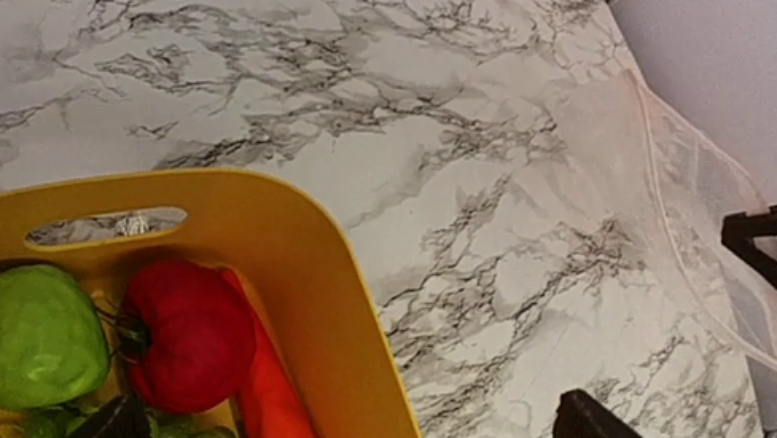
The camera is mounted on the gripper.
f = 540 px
Moving leftward in the image from the red fruit near (198, 317), is the gripper heading toward or away from the green pepper near (35, 346)?
(A) toward (B) away from

A

If an object sitting exactly at the photo's centre swapped places with the yellow tub near (255, 225), which way would the yellow tub near (255, 225) move, left or right?
(A) right (B) left

A

Would the green pepper near (35, 346) mostly fit inside a crop of the image's left half?
(A) no (B) yes

B

